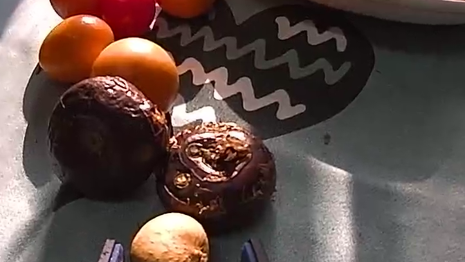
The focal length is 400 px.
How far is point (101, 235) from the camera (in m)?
0.146
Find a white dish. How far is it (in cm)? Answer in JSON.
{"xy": [370, 4], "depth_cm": 17.2}
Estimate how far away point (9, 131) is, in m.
0.188
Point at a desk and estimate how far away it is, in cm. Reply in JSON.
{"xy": [447, 246], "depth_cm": 12.1}
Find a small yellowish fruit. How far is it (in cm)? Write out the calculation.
Position in the image: (169, 255)
Endpoints: (129, 257), (209, 257)
Apparent size = 209 − 129 = 80 px
Physical size ≈ 2.5 cm
Distance from the camera = focal length × physical size / apparent size = 400 × 2.5 / 80 = 12.5 cm
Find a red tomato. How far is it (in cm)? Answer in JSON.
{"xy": [128, 9], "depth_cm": 20.8}
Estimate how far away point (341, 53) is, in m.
0.186
